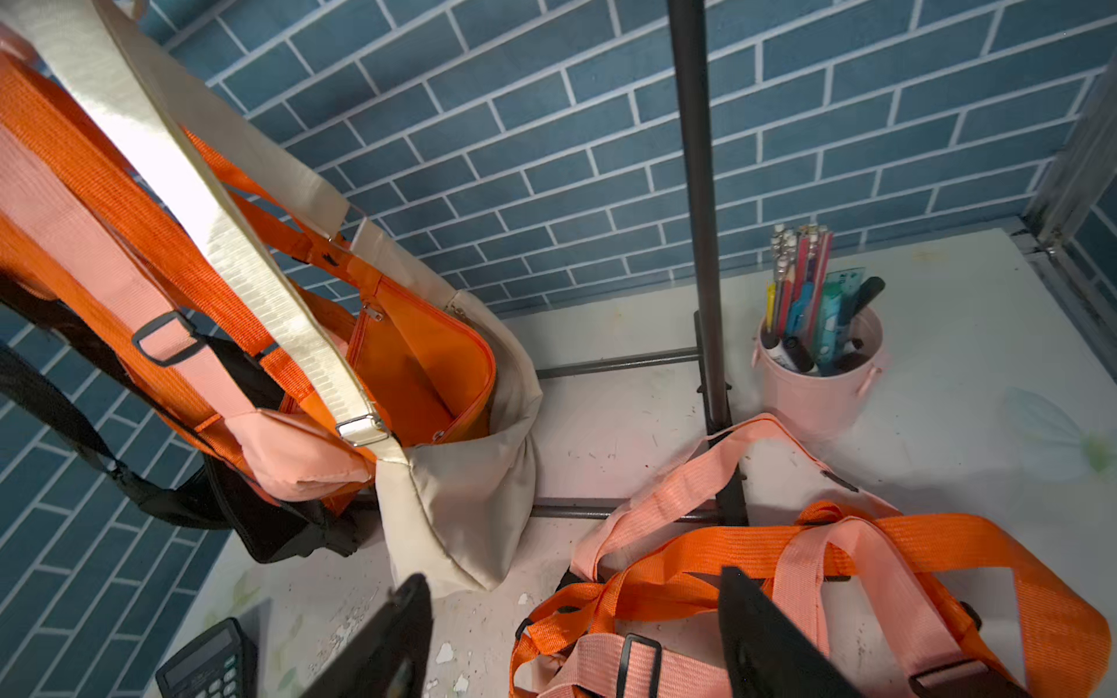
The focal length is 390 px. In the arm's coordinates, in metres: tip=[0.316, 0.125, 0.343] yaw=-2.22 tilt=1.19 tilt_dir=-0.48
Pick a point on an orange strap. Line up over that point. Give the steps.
Orange strap: pixel (657, 590)
Going straight down, the gripper lands at: (701, 670)
Error right in the picture ≈ -0.031 m
Error up in the picture ≈ 0.057 m
Picture right, in the arm's axes = (cos(yaw), sin(yaw)) = (cos(-2.22), sin(-2.22)) = (-0.605, -0.797)
Picture up, in the arm's axes = (-sin(yaw), cos(yaw)) = (0.797, -0.605)
Move = error right × picture right + error up × picture up = -0.031 × (-0.605, -0.797) + 0.057 × (0.797, -0.605) = (0.064, -0.010) m
Goal = tip + move = (0.316, 0.125) + (0.064, -0.010) = (0.380, 0.115) m
Distance to move = √(0.064² + (-0.010)²) = 0.065 m
Lined up before the move (within 0.02 m)? 0.065 ≥ 0.02, so no
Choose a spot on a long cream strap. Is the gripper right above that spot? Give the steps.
Long cream strap: pixel (137, 127)
Going straight down, the gripper lands at: (701, 670)
Error right in the picture ≈ -0.183 m
Error up in the picture ≈ 0.176 m
Picture right, in the arm's axes = (cos(yaw), sin(yaw)) = (cos(-2.22), sin(-2.22)) = (-0.605, -0.797)
Picture up, in the arm's axes = (-sin(yaw), cos(yaw)) = (0.797, -0.605)
Move = error right × picture right + error up × picture up = -0.183 × (-0.605, -0.797) + 0.176 × (0.797, -0.605) = (0.251, 0.039) m
Goal = tip + move = (0.316, 0.125) + (0.251, 0.039) = (0.567, 0.164) m
Distance to move = √(0.251² + 0.039²) = 0.254 m
Lined up (within 0.02 m)? 0.254 ≥ 0.02, so no
